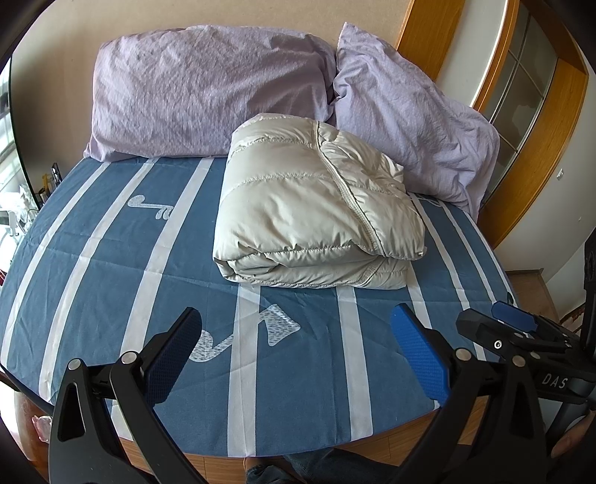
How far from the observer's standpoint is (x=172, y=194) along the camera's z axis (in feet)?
1.185

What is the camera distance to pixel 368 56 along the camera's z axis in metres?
0.385

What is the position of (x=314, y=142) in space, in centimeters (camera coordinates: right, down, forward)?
(2.6, -15.8, 33.7)

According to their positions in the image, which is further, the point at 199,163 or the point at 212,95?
the point at 199,163

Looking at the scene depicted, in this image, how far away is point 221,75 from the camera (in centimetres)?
35.4

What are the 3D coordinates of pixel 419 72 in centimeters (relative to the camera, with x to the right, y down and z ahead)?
(31.3, -44.2, 40.8)

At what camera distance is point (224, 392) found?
19.1 centimetres

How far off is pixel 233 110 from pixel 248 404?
48.6 cm

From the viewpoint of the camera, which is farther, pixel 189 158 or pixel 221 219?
pixel 189 158

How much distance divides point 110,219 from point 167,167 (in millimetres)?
177

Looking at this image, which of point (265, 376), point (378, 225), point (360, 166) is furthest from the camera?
point (360, 166)

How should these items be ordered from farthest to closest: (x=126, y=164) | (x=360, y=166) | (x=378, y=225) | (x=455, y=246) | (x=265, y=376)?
(x=455, y=246) > (x=126, y=164) > (x=360, y=166) > (x=378, y=225) > (x=265, y=376)

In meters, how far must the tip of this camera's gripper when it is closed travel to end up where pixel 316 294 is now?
0.175

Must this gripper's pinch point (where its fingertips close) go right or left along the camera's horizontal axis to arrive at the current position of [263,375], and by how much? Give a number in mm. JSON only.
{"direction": "left", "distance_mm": 37}

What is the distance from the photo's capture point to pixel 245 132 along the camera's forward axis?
33.2 cm

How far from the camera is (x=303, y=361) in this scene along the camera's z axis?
0.235 m

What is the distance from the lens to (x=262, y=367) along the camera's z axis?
0.220 m

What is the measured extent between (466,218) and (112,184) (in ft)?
3.131

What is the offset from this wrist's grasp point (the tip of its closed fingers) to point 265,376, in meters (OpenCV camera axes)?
(-0.035, 0.107, 0.084)

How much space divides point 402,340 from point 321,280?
18.9 centimetres

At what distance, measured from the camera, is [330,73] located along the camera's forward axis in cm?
43.8

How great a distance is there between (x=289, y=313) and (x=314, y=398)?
0.109 m

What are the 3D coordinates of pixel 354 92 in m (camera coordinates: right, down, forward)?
(0.127, -0.340, 0.426)

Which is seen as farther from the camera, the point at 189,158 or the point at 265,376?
the point at 189,158

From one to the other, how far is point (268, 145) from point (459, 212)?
0.650 m

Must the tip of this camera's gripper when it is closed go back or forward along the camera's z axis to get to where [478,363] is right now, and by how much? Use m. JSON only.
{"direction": "back", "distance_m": 0.075}

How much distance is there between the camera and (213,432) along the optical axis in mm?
158
